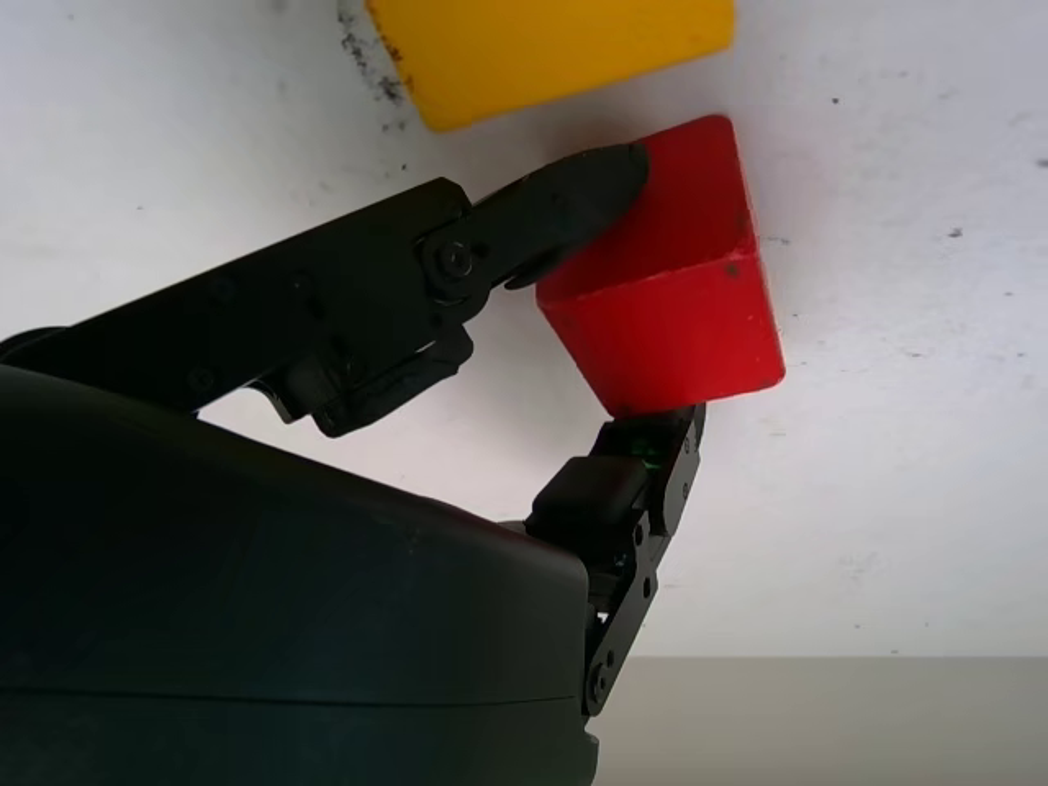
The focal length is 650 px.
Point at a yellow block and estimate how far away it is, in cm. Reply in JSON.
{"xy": [539, 49], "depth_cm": 9.1}
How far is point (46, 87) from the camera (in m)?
0.151
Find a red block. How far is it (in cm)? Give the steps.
Position in the image: (670, 305)
Edge pixels: (536, 295), (758, 248)
Size in pixels = √((758 − 536)² + (295 − 248)²) = 227 px
True size ≈ 4.3 cm
Distance from the camera = focal length × true size / size in pixels = 650 × 4.3 / 227 = 12.3 cm
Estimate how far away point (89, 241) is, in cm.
19.1
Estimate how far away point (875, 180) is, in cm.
16.2
